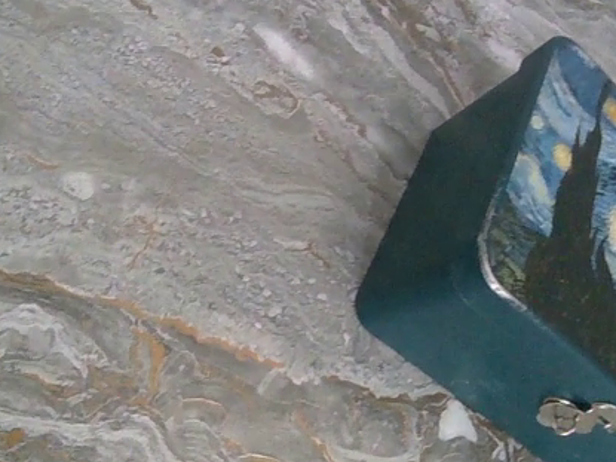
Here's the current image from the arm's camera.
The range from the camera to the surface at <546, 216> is 7.9 in.
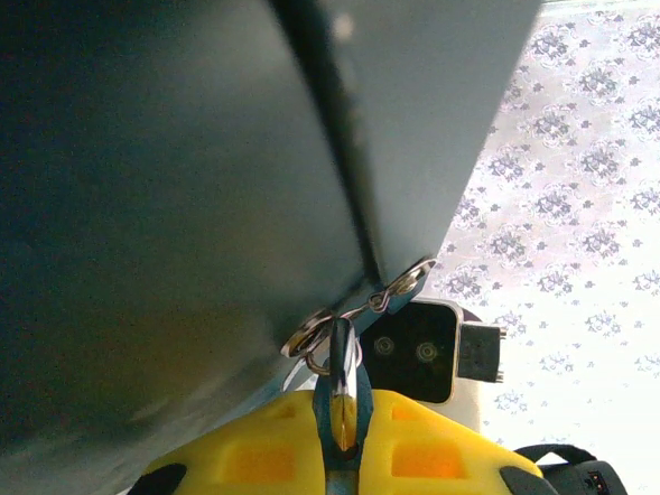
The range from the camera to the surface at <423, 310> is 7.3 in.
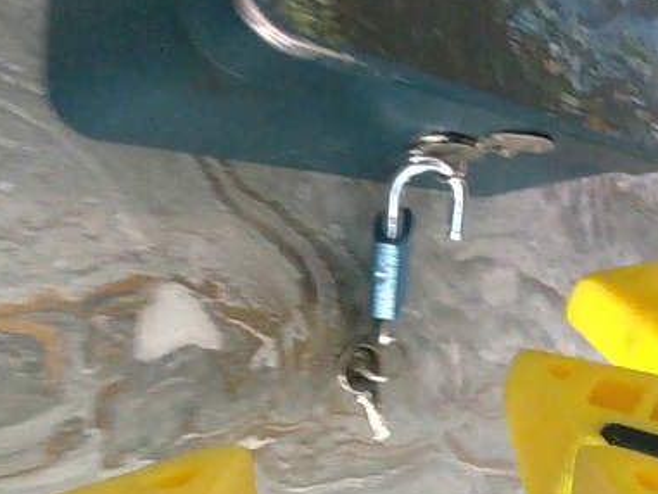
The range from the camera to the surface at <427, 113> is 5.3 in.
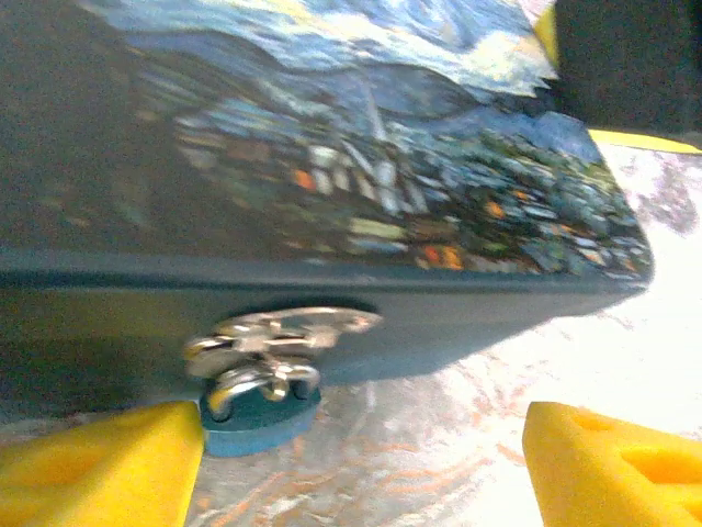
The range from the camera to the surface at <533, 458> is 3.5 in.
